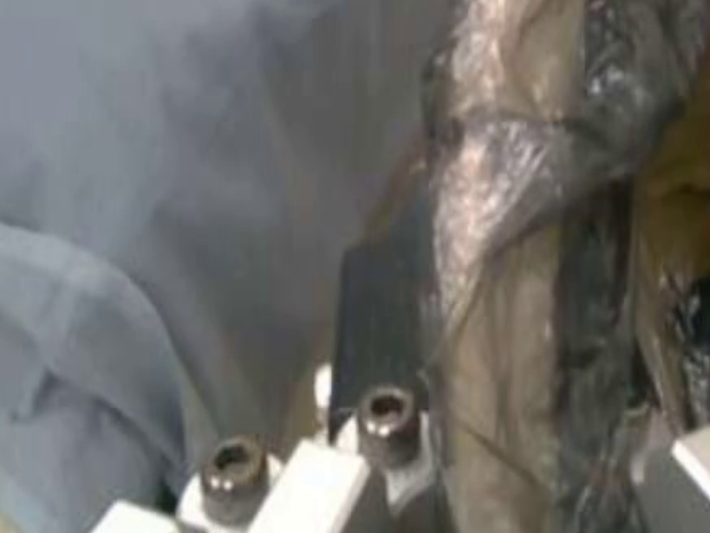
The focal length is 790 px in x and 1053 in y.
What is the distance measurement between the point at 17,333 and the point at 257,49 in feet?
0.42

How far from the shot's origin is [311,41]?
35.6cm

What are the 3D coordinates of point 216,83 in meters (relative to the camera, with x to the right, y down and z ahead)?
(-0.054, -0.054, 0.314)

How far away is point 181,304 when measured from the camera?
0.30 m

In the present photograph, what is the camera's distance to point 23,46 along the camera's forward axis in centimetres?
31.2

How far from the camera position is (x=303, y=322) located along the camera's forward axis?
0.39m

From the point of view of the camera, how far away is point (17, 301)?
26.0cm

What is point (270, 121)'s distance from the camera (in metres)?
0.34

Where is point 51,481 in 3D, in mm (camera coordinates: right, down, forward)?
(-97, 52, 261)

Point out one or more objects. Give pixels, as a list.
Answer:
- trash bin [535,252]

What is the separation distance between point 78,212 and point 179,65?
0.06m

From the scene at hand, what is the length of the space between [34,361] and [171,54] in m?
0.10

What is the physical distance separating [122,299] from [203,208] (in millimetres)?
45

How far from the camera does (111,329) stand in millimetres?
273

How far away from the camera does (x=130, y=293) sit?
279 millimetres
